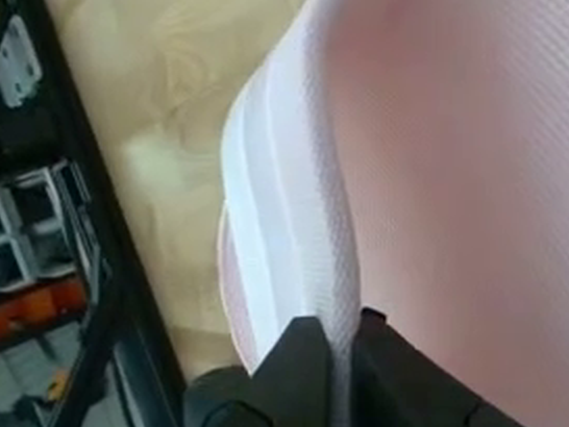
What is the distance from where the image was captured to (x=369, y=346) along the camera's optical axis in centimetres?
9.1

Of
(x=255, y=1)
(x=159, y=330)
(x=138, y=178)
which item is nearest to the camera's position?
(x=255, y=1)

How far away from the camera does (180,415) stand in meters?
0.519

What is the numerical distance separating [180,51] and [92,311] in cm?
23.7

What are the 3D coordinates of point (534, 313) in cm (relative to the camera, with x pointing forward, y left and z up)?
(15.8, -5.8, -2.3)

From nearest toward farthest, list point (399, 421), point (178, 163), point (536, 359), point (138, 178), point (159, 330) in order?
1. point (399, 421)
2. point (536, 359)
3. point (178, 163)
4. point (138, 178)
5. point (159, 330)

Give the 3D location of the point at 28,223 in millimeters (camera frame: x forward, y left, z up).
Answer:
(2015, 776, -32)

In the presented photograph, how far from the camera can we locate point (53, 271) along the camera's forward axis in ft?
6.989

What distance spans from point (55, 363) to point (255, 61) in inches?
95.82

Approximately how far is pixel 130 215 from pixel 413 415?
0.457 meters

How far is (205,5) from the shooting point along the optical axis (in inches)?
12.68

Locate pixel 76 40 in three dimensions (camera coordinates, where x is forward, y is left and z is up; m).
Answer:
(0.479, 0.149, 0.123)

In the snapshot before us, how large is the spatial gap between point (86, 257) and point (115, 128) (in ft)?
0.542

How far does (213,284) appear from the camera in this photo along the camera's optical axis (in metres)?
0.427

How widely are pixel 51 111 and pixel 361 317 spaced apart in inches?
17.83

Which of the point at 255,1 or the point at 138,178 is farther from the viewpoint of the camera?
the point at 138,178

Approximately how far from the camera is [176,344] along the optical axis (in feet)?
1.711

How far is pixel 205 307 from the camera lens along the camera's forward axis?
45.0 cm

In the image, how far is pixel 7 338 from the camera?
7.686 ft

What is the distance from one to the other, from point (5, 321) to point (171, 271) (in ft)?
6.654

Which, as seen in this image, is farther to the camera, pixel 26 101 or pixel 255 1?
pixel 26 101

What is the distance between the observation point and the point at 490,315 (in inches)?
6.25
